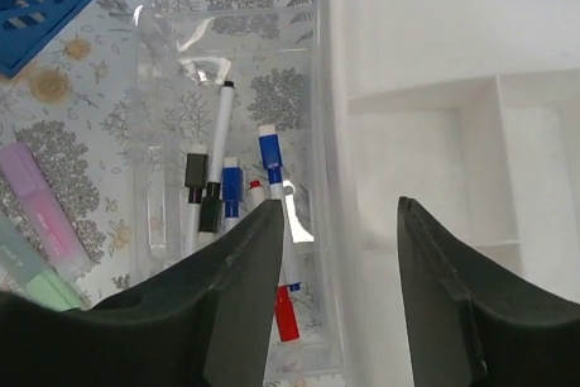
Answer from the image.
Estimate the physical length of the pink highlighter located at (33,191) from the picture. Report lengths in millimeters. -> 116 millimeters
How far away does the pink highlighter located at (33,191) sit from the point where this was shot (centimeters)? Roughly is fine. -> 38 centimeters
